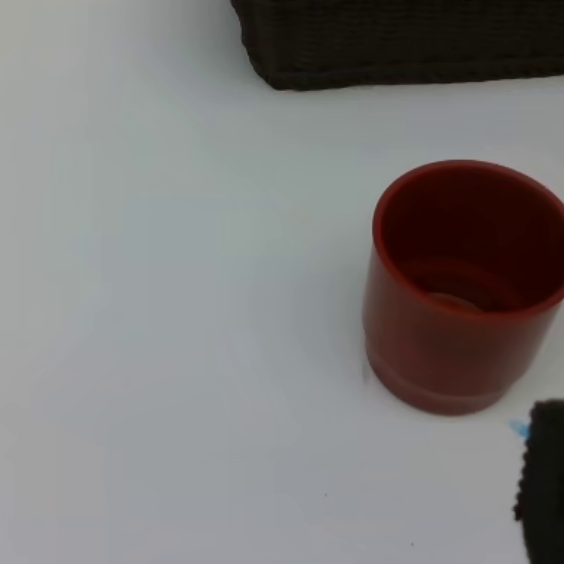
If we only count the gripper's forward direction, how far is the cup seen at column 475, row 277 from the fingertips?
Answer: 11.4 inches
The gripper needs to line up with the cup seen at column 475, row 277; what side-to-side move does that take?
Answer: 4.8 inches right
